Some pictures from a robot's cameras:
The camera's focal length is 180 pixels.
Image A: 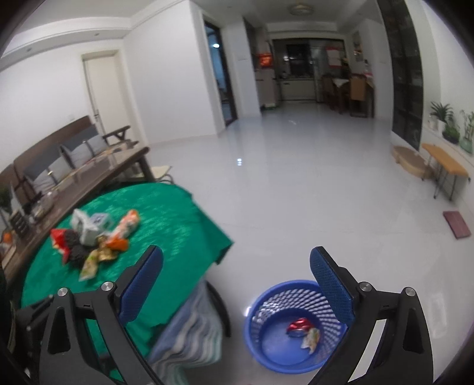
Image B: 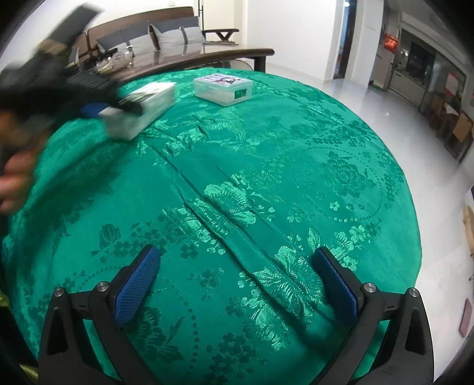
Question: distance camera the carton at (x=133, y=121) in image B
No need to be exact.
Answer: 17 cm.

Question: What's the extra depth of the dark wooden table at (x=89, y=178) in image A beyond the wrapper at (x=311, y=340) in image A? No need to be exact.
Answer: 41 cm.

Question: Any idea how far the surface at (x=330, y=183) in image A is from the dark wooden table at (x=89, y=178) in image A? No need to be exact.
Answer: 155 cm.

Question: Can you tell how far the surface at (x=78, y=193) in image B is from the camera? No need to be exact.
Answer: 14 cm.

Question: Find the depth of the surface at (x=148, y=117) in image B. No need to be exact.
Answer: 20 cm.

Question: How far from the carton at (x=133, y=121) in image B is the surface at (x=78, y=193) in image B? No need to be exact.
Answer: 10 cm.

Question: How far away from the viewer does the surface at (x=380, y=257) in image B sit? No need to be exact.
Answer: 10 cm.

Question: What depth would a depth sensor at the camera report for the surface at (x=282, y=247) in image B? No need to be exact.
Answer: 11 cm.

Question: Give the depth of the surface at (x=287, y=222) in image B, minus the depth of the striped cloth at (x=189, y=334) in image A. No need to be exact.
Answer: -8 cm.

